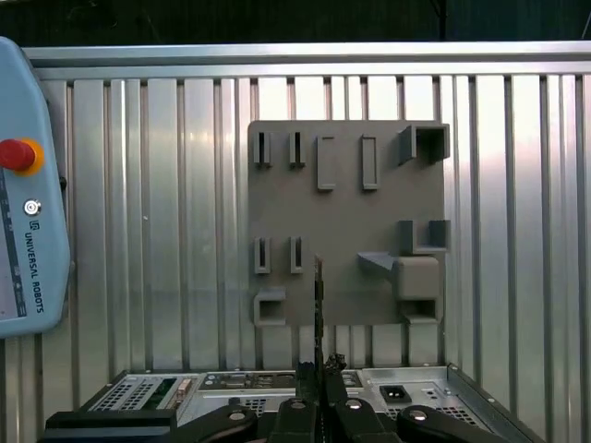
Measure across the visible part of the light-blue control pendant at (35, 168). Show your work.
Actual span ≈ 25.1 cm
Edge pixels: (35, 77), (35, 332)
Apparent span = 332 − 77 = 255 px
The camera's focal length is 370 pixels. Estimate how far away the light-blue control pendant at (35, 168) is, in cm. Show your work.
Distance from the camera = focal length × actual span ÷ apparent span = 370 × 25.1 ÷ 255 = 36.4 cm
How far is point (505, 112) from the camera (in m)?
0.40
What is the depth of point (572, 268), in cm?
39.7
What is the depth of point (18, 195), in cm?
35.1
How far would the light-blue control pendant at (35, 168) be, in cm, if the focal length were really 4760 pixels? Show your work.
Distance from the camera = focal length × actual span ÷ apparent span = 4760 × 25.1 ÷ 255 = 468.5 cm
